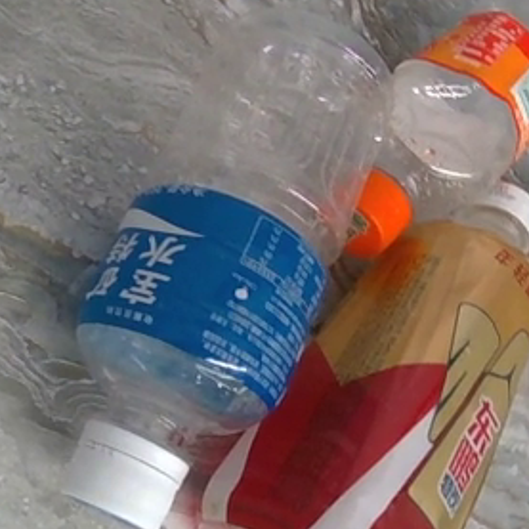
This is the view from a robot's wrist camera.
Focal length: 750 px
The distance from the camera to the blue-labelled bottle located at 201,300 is 194mm.
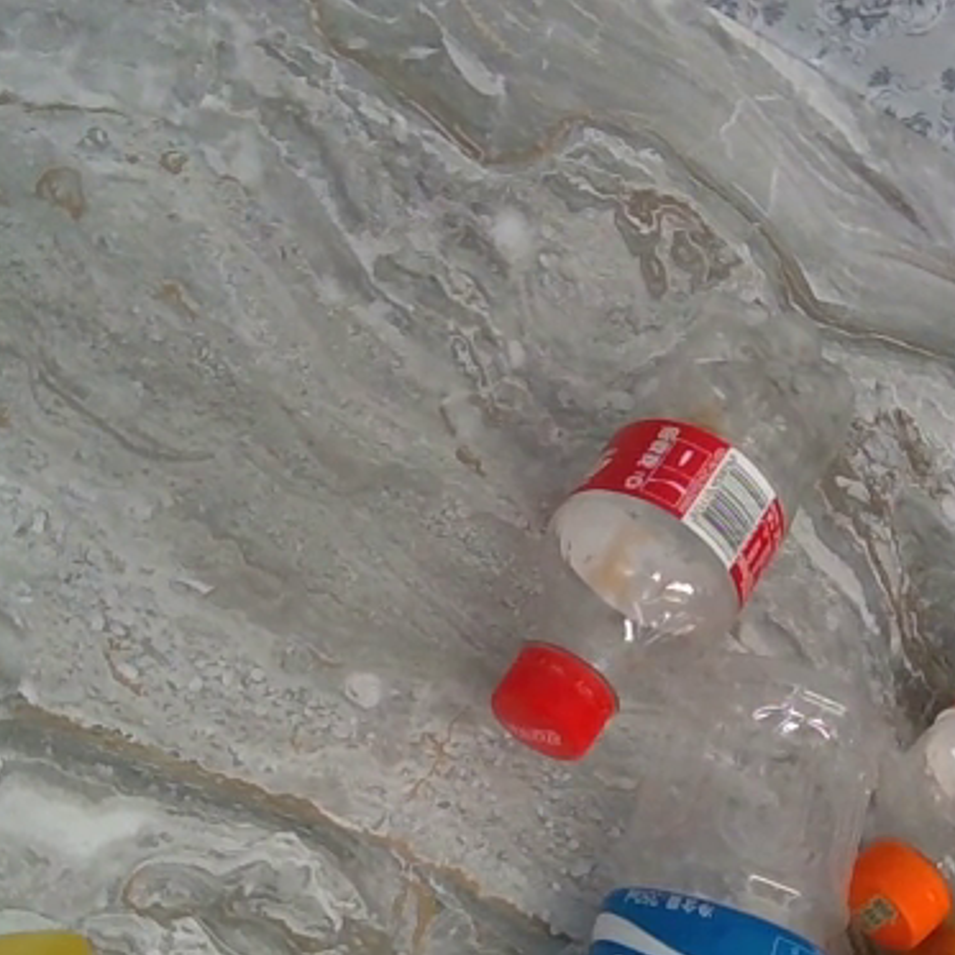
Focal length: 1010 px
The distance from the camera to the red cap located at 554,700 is 261mm.
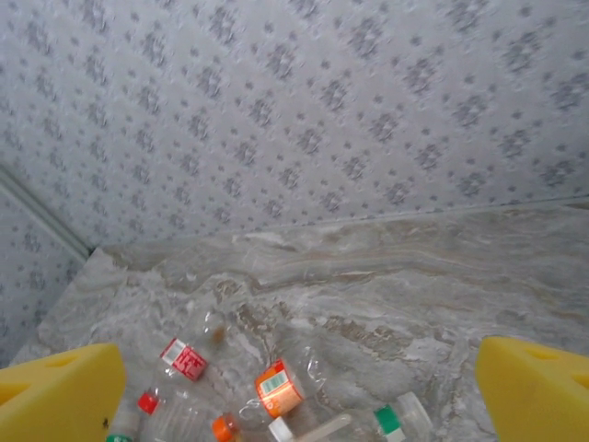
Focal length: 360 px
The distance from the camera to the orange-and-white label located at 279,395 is 409mm.
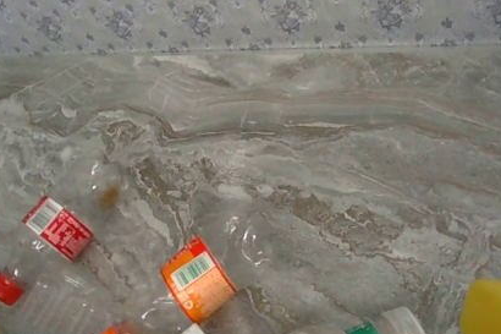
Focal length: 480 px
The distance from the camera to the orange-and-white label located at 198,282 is 360mm.
